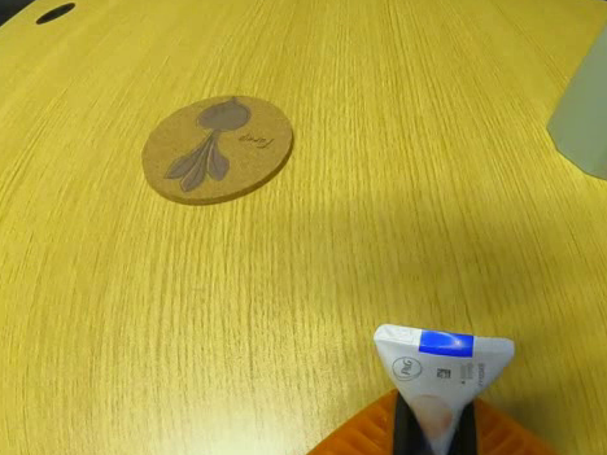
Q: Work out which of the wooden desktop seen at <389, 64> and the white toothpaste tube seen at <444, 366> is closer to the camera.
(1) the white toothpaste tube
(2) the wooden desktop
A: (1)
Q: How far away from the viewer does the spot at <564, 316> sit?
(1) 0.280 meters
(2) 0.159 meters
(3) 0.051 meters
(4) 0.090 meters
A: (2)
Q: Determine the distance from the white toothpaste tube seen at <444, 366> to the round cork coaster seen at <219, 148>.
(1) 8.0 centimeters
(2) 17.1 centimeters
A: (2)
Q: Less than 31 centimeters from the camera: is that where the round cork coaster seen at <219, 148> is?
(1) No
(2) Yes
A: (2)
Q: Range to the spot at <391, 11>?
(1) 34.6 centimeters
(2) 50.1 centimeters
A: (1)
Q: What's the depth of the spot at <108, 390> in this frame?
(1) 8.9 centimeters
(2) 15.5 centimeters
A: (2)
